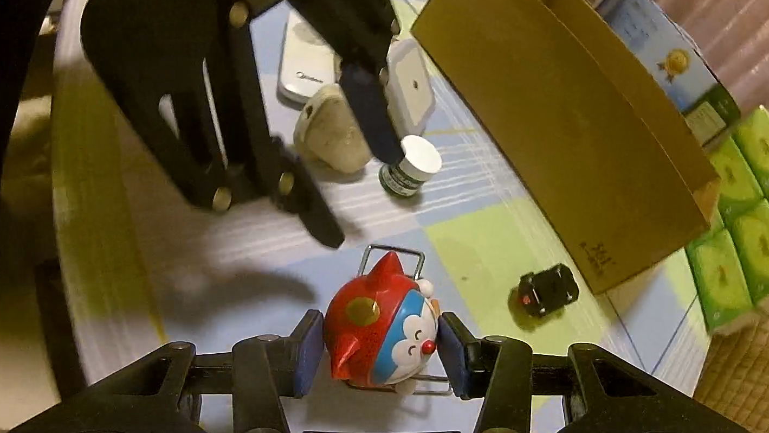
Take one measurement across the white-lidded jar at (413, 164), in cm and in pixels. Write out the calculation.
Actual size ≈ 4.2 cm
Opposite edges: (391, 193), (430, 142)
Size in pixels = √((430 - 391)² + (193 - 142)²) = 64 px
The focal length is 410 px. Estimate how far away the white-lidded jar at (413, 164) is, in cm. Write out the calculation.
Distance = focal length · actual size / size in pixels = 410 · 4.2 / 64 = 26.9 cm
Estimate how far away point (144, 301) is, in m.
0.163
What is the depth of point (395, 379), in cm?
13.4
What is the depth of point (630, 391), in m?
0.067
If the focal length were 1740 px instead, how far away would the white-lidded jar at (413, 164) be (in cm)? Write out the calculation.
Distance = focal length · actual size / size in pixels = 1740 · 4.2 / 64 = 114.2 cm
